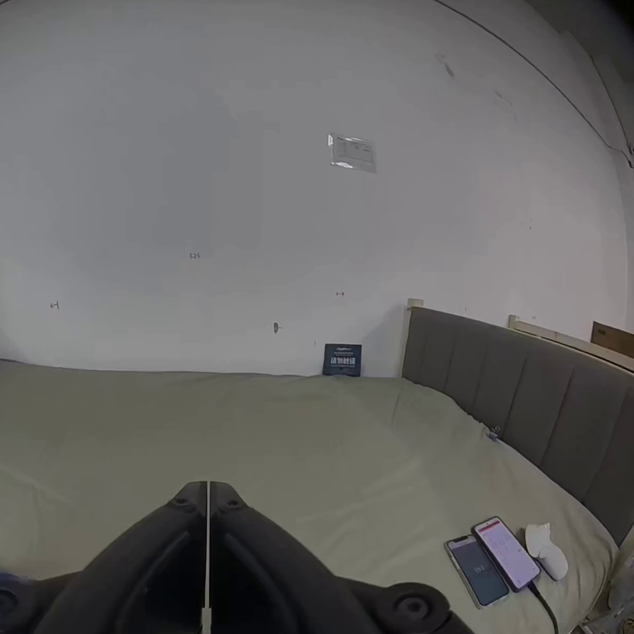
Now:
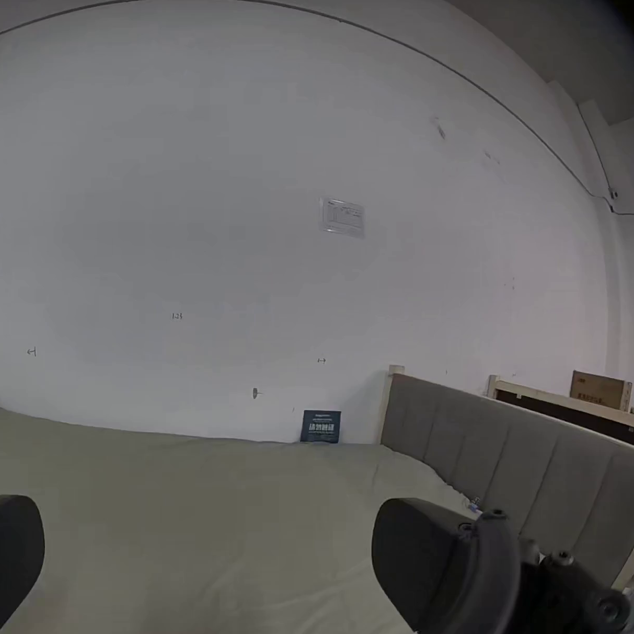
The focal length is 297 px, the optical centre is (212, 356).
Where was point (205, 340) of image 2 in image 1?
[223, 278]
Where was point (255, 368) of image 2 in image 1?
[274, 304]
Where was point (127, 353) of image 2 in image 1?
[147, 296]
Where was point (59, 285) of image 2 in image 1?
[76, 238]
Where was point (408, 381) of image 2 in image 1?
[427, 313]
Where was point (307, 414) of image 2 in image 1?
[328, 347]
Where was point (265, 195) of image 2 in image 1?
[273, 135]
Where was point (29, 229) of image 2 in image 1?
[40, 189]
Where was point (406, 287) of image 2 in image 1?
[421, 222]
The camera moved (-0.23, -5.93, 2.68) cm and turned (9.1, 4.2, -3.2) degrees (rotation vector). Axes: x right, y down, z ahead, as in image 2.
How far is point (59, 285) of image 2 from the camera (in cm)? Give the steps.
Same point in image 1: (76, 238)
Lens distortion: too large to triangulate
Estimated depth ≈ 113.8 cm
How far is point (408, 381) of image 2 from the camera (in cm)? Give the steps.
Same point in image 1: (427, 313)
Lens distortion: too large to triangulate
Estimated depth ≈ 100.7 cm
